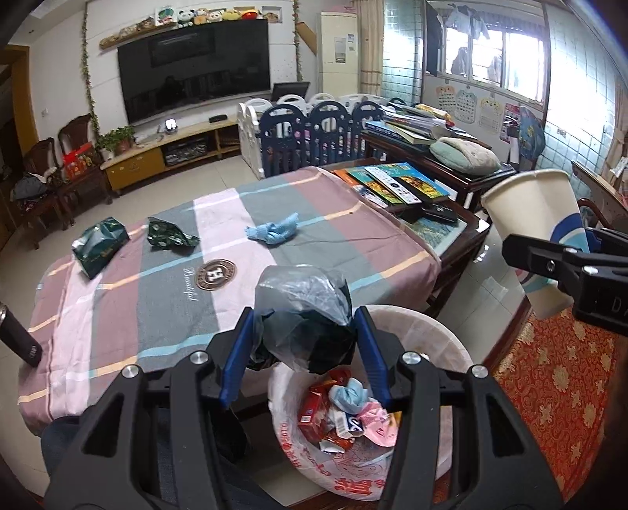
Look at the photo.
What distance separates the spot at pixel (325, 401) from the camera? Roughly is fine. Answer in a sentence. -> The distance between the lens and the spot at pixel (325, 401) is 36 centimeters.
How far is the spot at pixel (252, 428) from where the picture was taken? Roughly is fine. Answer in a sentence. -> Seen from the camera, the spot at pixel (252, 428) lies at a depth of 55 centimeters.
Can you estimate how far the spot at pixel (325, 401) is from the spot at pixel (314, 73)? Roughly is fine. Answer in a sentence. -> The Euclidean distance from the spot at pixel (314, 73) to the spot at pixel (325, 401) measures 335 centimeters.
